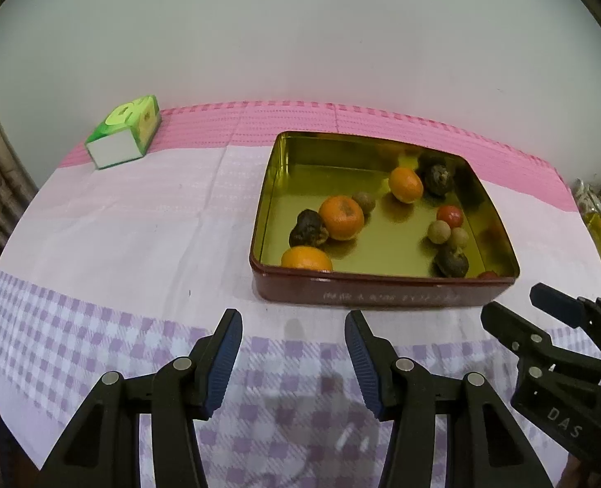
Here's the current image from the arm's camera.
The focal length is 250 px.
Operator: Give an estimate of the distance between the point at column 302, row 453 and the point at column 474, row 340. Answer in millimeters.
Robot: About 173 millimeters
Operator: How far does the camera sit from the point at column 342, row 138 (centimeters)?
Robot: About 26 centimeters
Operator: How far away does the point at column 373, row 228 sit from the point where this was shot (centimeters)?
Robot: About 25 centimeters
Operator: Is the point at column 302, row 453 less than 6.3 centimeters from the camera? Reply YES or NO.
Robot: NO
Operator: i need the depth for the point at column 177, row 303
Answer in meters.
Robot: About 0.19 meters
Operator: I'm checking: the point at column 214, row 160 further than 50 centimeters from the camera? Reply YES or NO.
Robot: NO
